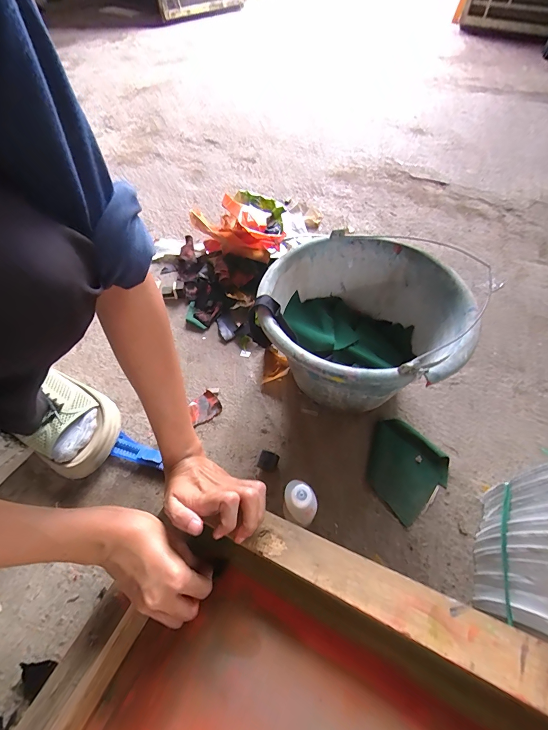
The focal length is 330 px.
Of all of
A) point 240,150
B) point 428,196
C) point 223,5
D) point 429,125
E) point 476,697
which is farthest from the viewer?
point 223,5

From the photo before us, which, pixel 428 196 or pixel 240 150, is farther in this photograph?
pixel 240 150

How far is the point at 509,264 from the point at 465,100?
3.469 feet

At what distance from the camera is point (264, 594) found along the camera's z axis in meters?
0.305

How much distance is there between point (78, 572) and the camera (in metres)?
0.361

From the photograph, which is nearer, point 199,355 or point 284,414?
point 284,414

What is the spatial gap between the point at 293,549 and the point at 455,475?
0.253 metres

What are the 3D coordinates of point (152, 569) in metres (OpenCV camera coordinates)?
(-0.103, 0.174, 0.279)

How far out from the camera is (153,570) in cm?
27.9

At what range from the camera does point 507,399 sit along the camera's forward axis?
0.487 m

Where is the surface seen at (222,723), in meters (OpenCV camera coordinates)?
(-0.040, 0.284, 0.259)

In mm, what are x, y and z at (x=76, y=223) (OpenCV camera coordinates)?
(-126, -91, 209)

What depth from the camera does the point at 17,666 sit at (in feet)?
1.050

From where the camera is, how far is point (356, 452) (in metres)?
0.437

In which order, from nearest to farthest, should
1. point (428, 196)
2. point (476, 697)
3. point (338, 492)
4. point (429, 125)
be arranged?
point (476, 697), point (338, 492), point (428, 196), point (429, 125)

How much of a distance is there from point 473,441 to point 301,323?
11.28 inches

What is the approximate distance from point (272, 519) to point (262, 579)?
5.6 cm

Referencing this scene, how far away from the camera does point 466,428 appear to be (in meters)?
0.461

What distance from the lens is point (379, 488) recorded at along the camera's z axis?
1.353 ft

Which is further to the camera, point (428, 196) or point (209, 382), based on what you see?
point (428, 196)

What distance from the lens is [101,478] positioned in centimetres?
41.7

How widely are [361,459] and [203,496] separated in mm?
219

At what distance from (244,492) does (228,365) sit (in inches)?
10.09
